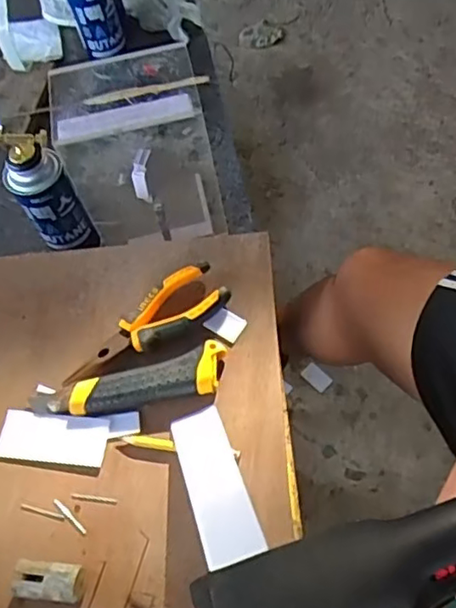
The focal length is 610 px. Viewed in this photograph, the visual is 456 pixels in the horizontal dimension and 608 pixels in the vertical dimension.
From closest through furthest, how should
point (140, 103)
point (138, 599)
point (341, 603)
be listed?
point (341, 603), point (138, 599), point (140, 103)

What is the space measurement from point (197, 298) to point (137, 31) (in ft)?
2.091

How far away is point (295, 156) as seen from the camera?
5.149ft

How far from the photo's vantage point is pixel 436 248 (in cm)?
144.5

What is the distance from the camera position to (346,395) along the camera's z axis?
4.215 ft

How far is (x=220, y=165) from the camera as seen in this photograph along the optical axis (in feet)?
2.893

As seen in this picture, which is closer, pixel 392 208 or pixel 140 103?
pixel 140 103

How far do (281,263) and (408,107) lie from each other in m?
0.608

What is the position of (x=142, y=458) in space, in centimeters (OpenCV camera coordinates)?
(-6.9, 12.6, 50.5)

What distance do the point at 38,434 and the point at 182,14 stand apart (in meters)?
0.730

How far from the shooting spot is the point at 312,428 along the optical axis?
126.5 centimetres

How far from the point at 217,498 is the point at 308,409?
0.882 metres

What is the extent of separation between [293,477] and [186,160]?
0.363 m

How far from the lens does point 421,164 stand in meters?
1.545

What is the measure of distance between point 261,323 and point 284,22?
4.899 ft

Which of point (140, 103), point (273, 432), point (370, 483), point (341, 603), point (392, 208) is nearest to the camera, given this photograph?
point (341, 603)

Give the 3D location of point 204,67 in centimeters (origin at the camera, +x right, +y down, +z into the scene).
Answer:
(-3.8, -38.6, 99.5)

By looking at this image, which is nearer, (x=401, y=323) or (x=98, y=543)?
(x=98, y=543)

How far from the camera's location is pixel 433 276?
61.1cm

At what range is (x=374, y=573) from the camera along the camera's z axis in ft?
1.052

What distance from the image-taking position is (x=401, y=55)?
1.697 m

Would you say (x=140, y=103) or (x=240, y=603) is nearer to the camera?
(x=240, y=603)

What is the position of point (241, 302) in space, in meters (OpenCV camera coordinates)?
(0.013, -0.001, 0.560)
